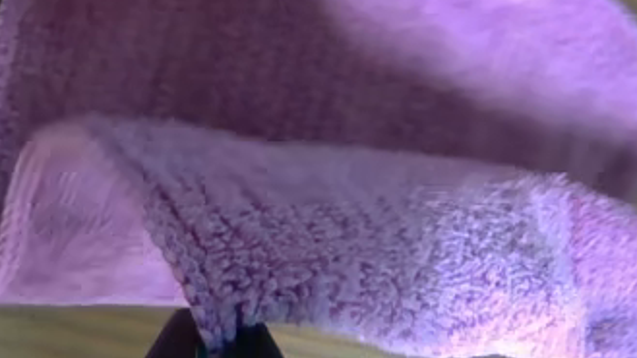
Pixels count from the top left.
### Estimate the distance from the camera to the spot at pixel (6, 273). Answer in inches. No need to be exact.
5 inches

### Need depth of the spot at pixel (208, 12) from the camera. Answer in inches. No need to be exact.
7 inches

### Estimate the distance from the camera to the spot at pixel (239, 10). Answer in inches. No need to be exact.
7 inches

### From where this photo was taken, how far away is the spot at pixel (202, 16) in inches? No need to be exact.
7 inches

